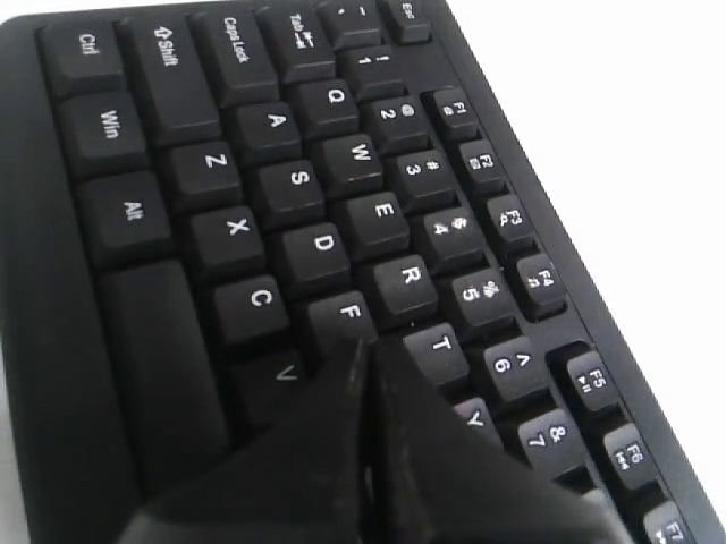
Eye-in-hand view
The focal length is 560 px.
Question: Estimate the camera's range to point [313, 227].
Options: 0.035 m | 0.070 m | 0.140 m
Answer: 0.140 m

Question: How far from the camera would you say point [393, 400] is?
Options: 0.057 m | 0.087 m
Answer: 0.087 m

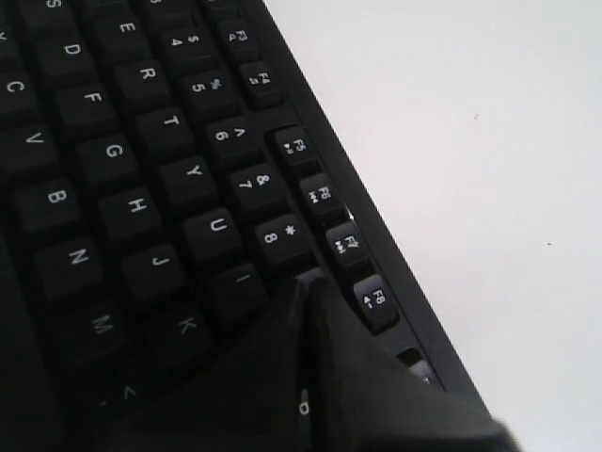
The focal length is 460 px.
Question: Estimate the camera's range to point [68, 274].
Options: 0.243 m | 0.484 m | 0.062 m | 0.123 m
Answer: 0.123 m

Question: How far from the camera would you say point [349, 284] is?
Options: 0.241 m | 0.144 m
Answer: 0.144 m

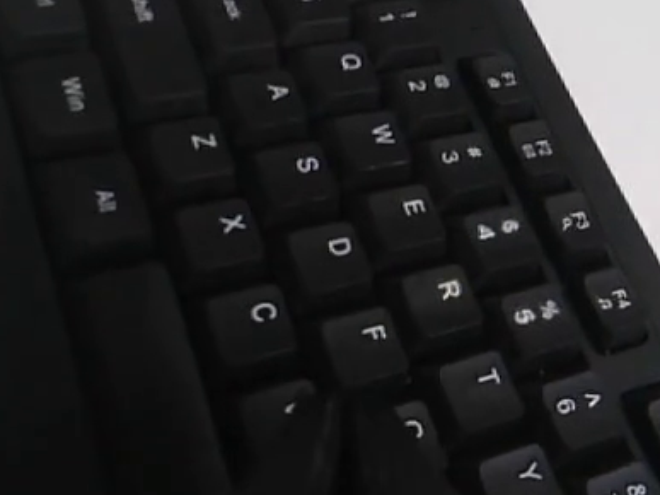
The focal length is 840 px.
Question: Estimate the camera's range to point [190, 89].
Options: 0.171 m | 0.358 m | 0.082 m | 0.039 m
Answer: 0.171 m

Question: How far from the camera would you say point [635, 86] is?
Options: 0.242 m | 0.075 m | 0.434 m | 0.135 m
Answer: 0.242 m

